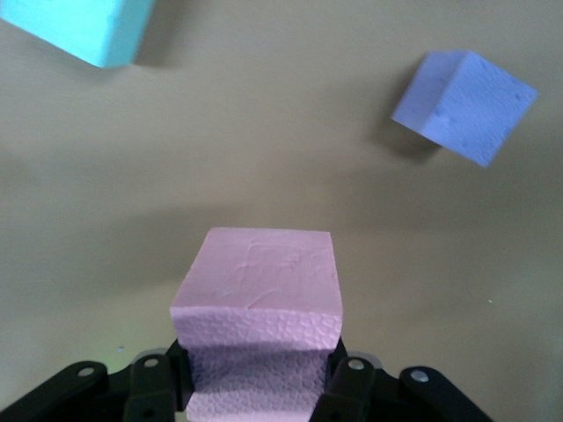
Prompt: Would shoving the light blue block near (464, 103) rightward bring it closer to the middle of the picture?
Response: No.

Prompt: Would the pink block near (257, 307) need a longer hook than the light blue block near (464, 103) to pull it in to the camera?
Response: No.

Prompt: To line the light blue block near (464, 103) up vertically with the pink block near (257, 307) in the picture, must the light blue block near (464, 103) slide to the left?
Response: Yes.

